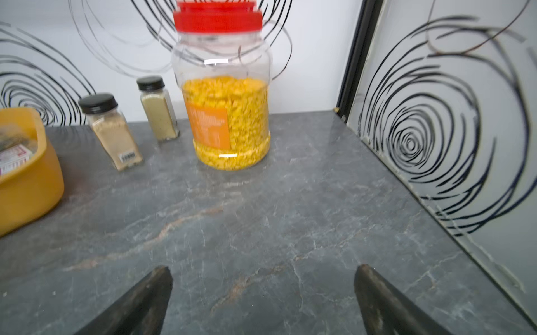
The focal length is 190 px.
Tell me the end-effector-frame translation to the red lid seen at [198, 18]. Round it. Answer in a sentence. The displacement from the fingertips to the red lid in the end-effector frame is 0.07 m left, 0.13 m up and 0.18 m forward.
Looking at the image, is the shallow yellow plastic tray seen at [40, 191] situated on the gripper's left or right? Answer in a sentence. To reach the shallow yellow plastic tray, the hand has to go left.
Need depth of the shallow yellow plastic tray from the camera. Round it. Answer in a sentence. The shallow yellow plastic tray is at a depth of 0.23 m.
